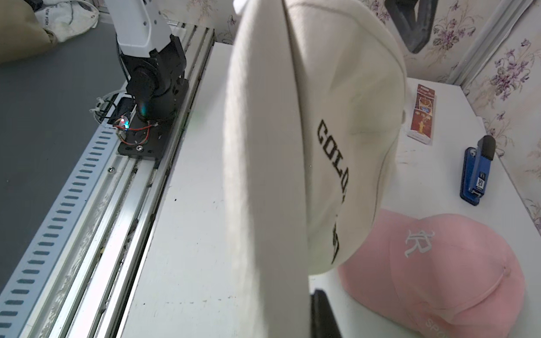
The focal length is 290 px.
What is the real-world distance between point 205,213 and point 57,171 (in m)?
0.235

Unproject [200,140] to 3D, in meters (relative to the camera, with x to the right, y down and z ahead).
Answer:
(-0.128, -0.053, 0.558)

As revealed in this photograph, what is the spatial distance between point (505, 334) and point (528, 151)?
0.439m

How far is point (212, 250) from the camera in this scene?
45.0cm

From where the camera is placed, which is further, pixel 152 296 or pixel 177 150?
pixel 177 150

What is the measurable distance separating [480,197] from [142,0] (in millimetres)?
662

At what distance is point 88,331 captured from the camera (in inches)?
15.11

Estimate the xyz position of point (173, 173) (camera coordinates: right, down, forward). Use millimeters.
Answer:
(-161, 5, 512)

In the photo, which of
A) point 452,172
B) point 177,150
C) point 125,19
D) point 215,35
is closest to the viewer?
point 125,19

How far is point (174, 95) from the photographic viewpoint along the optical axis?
583 mm

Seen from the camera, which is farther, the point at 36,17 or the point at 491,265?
the point at 36,17

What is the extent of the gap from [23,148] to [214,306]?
386mm

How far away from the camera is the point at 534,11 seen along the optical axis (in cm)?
61.3

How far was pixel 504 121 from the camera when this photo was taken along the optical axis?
0.672m

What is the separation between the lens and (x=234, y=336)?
0.395 metres

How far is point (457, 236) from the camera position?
15.37 inches

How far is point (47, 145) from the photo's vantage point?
0.507m

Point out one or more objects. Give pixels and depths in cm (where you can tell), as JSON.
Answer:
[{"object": "blue stapler", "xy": [476, 170], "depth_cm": 55.3}, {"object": "brim", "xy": [274, 285]}, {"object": "pink cap", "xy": [440, 277], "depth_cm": 37.7}]
